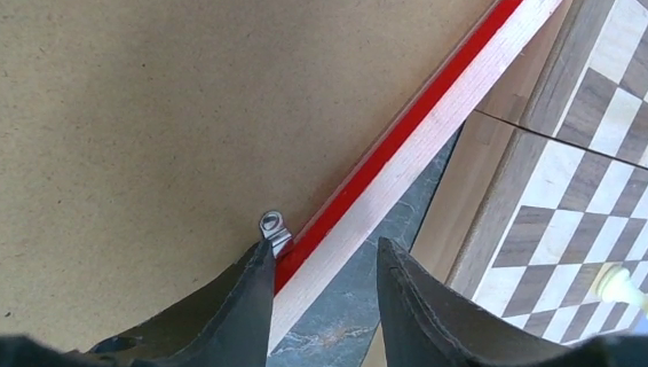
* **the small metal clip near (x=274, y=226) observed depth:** 15.1 cm
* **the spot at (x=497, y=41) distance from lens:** 16.2 cm
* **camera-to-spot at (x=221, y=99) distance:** 12.5 cm
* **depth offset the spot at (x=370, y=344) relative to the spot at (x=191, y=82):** 10.8 cm
